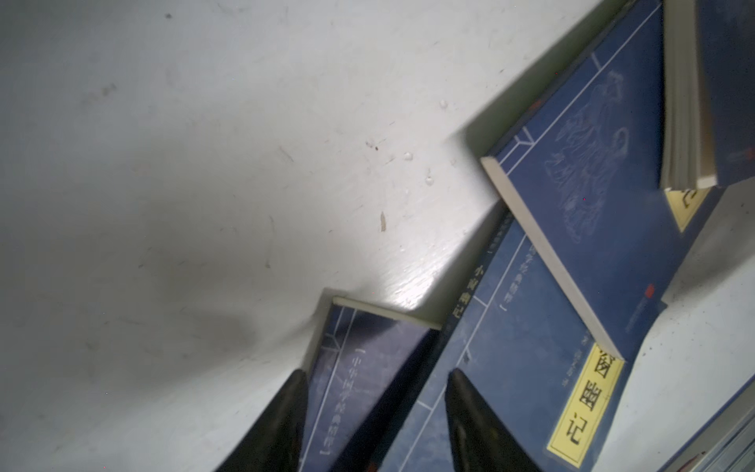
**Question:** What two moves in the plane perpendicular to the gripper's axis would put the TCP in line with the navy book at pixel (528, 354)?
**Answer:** 7.6 centimetres to the right / 2.3 centimetres down.

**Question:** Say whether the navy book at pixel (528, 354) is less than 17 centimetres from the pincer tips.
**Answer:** Yep.

